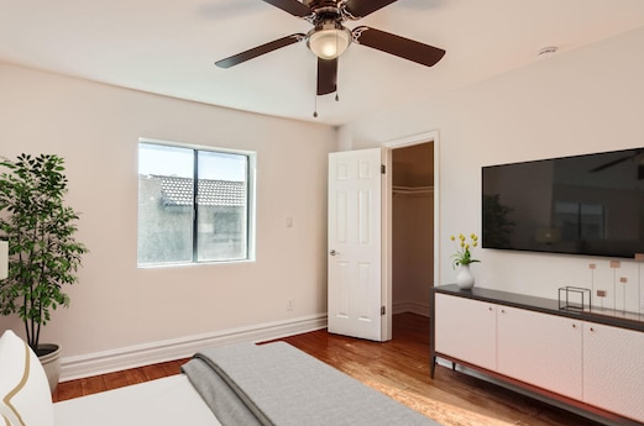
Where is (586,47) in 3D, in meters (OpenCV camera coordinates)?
(1.77, -1.11, 2.66)

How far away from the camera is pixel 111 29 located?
2.20 metres

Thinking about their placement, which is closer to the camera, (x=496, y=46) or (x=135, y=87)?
(x=496, y=46)

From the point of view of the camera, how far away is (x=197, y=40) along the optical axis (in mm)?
2373

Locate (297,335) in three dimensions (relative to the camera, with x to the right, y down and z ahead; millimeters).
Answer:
(-288, 1380, 4194)

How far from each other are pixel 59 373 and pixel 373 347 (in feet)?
9.07

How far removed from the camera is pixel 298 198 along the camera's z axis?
14.2 feet

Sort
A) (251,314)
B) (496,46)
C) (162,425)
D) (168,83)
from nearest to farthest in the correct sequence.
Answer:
(162,425) → (496,46) → (168,83) → (251,314)

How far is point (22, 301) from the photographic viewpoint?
2680 millimetres

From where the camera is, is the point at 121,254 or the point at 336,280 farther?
the point at 336,280

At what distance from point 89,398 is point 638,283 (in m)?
3.07

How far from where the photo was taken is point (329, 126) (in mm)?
4653

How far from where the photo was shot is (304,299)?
14.3ft

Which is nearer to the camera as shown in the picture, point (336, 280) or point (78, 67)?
point (78, 67)

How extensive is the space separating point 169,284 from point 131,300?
35 centimetres

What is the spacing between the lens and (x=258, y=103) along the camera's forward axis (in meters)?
3.63

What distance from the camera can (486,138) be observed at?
322 centimetres

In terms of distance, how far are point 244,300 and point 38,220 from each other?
6.63 ft

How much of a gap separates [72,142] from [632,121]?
4002 millimetres

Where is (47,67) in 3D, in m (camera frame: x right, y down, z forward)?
(-2.10, -1.12, 2.72)

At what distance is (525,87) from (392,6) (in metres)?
1.47

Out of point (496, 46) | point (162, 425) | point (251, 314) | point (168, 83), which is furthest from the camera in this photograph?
point (251, 314)

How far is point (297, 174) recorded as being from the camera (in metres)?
4.34
